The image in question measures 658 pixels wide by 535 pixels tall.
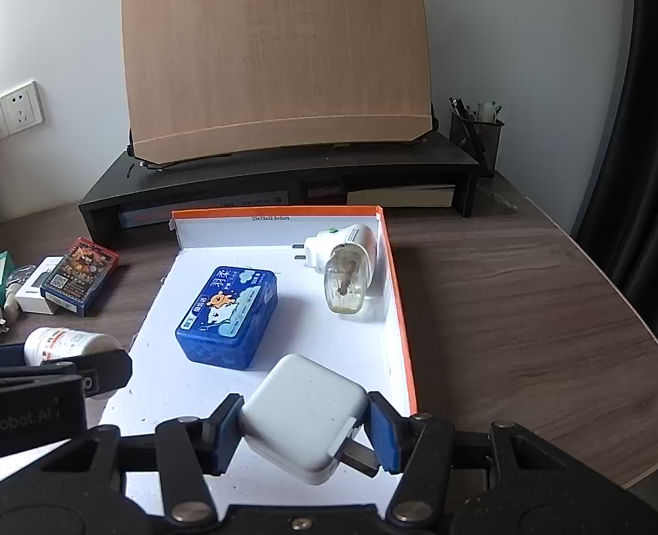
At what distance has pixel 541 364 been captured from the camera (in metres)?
0.285

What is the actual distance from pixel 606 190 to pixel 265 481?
0.851 metres

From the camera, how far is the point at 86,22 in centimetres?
41.6

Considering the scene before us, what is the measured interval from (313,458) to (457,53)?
0.657m

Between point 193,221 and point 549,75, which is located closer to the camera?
point 193,221

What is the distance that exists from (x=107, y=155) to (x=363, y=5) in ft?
1.547

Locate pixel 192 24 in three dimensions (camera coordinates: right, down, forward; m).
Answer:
(-0.162, -0.312, 0.382)

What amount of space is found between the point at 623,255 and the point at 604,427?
1.934 ft

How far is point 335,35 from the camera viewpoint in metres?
0.415

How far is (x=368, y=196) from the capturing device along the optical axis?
472mm

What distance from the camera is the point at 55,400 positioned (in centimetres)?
8.5

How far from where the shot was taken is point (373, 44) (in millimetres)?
425

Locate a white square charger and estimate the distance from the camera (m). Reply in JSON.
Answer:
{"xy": [302, 414], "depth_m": 0.119}

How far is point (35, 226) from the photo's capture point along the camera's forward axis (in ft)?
1.703

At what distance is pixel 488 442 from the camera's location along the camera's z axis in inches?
3.25

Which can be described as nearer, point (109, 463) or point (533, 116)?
point (109, 463)

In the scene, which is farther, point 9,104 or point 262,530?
point 9,104

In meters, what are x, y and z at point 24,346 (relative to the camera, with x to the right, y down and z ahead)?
(-0.161, 0.037, 0.149)
